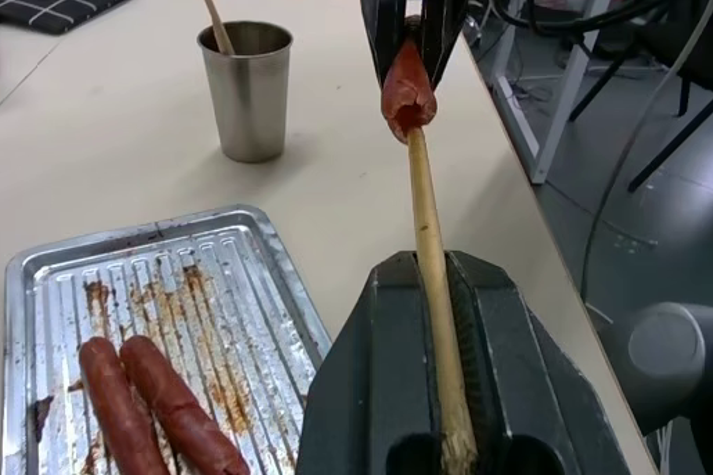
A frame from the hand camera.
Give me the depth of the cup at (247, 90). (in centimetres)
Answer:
around 36.6 cm
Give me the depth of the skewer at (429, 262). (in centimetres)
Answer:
around 8.9 cm
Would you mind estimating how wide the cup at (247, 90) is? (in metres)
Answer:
around 0.052 m
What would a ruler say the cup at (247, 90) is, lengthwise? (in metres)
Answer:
around 0.100 m
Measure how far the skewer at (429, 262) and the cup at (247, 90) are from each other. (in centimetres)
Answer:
around 31.1 cm
